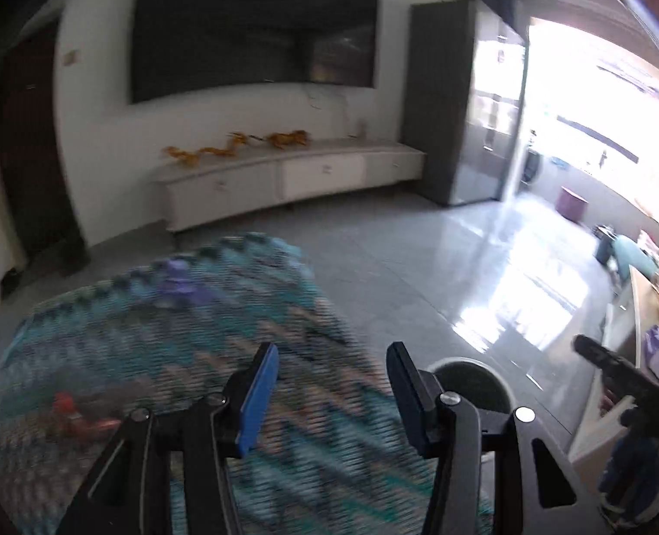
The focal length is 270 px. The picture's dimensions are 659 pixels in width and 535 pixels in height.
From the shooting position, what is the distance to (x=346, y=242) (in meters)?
1.371

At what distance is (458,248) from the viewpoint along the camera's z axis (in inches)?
55.96

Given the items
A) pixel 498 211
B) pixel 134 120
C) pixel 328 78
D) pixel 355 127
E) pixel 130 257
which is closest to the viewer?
pixel 134 120

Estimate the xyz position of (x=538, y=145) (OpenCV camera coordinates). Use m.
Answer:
(2.657, -1.603, 2.343)

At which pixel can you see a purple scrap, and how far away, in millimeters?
(177, 279), 318 millimeters

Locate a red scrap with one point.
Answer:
[71,413]

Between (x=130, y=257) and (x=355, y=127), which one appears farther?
(x=355, y=127)

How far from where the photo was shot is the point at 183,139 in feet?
3.846

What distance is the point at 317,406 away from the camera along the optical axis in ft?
0.767

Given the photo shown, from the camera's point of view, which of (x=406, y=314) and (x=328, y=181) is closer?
(x=406, y=314)

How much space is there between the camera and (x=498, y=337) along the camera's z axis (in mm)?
884

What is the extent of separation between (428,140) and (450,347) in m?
1.606

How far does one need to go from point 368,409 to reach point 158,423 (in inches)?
8.49

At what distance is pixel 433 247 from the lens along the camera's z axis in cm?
140.3

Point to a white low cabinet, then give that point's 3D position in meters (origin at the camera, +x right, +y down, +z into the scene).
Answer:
[288, 182], at (-0.229, -0.477, 1.422)

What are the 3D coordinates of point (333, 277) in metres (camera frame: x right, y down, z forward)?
(0.018, 0.041, 1.141)

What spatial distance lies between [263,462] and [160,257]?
1.284 m

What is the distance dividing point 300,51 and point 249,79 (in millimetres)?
356

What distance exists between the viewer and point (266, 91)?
4.205 feet

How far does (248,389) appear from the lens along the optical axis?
7.7cm
